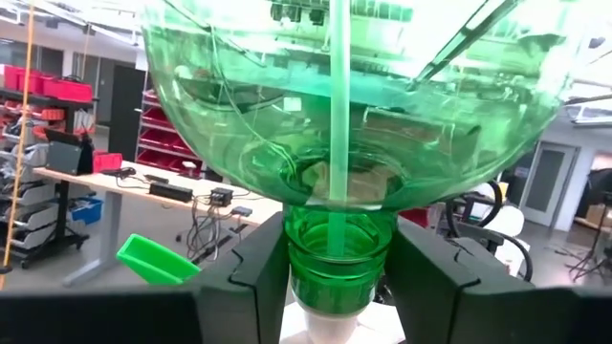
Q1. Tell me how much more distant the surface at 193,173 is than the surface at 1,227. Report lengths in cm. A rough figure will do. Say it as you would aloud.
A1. Eighty-six centimetres.

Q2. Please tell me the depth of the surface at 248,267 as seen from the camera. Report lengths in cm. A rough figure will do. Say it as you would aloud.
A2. Seven centimetres.

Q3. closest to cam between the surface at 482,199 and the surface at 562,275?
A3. The surface at 482,199.

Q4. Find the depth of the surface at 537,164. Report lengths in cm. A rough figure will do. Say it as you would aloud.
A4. Five hundred forty centimetres.

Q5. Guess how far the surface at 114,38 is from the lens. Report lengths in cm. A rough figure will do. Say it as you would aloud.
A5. Four hundred ninety-seven centimetres.

